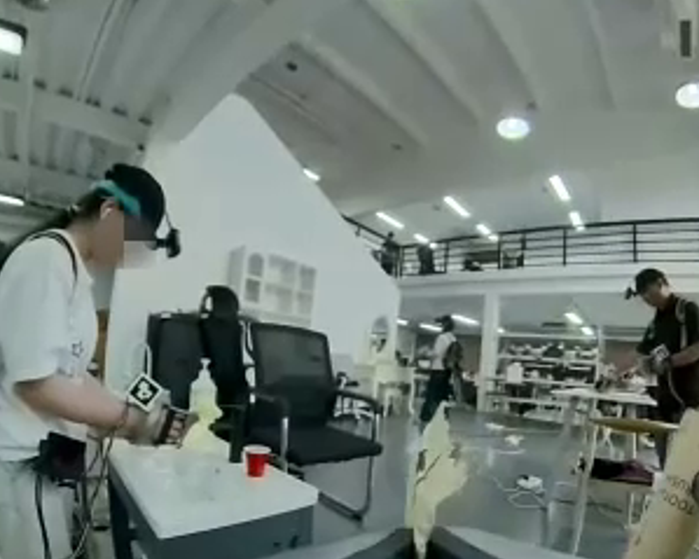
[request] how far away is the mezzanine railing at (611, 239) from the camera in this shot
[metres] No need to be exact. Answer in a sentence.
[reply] The estimated depth of the mezzanine railing at (611, 239) from the camera is 5.1 m.
